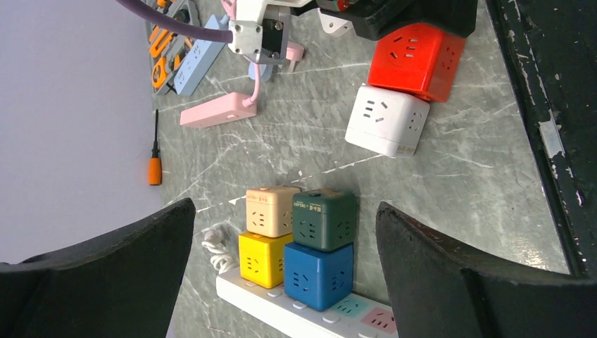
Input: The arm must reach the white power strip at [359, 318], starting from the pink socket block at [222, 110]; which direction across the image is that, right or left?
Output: right
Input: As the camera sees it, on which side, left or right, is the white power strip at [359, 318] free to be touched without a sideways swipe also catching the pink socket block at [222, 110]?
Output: right
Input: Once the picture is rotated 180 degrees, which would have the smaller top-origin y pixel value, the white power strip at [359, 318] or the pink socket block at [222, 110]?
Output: the white power strip
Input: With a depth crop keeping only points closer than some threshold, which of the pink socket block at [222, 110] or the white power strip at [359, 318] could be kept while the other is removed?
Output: the white power strip
